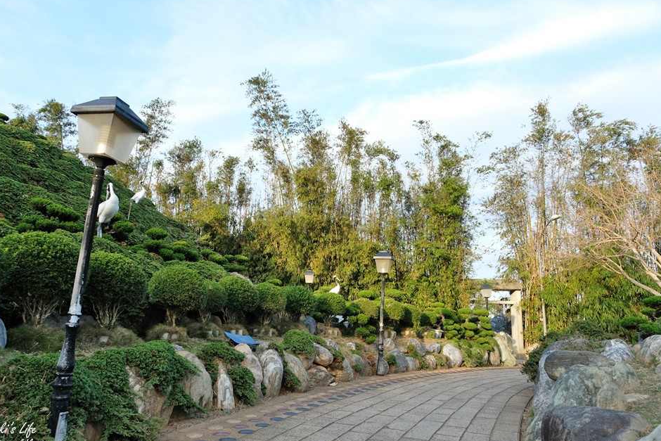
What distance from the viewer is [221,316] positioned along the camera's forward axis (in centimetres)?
751

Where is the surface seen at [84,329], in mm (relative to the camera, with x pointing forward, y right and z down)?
(4561, -2579, 1142)

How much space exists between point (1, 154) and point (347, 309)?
8.46 meters

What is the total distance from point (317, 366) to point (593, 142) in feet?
37.7

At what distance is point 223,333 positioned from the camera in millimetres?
6618

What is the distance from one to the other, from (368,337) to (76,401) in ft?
27.7

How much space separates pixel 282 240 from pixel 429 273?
502 cm

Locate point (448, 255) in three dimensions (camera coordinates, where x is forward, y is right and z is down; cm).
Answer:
(1407, 385, 115)

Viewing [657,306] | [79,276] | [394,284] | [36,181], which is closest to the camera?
[79,276]

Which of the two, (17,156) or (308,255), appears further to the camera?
(308,255)

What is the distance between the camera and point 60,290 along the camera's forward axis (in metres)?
4.04

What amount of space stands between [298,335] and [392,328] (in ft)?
18.9

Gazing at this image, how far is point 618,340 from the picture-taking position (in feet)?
19.9

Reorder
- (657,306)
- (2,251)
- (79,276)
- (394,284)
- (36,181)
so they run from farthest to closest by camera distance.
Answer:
(394,284) > (36,181) > (657,306) > (2,251) > (79,276)

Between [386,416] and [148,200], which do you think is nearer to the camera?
[386,416]

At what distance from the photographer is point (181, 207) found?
62.3 ft

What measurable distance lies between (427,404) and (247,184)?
15141mm

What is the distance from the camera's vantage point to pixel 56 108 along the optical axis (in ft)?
66.5

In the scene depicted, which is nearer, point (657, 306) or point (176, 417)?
point (176, 417)

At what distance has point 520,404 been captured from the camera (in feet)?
18.9

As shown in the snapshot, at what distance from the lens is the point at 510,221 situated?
49.2 feet

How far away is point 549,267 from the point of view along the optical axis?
13.4 metres

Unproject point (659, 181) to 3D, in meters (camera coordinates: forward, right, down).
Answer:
(7.46, 5.67, -0.68)
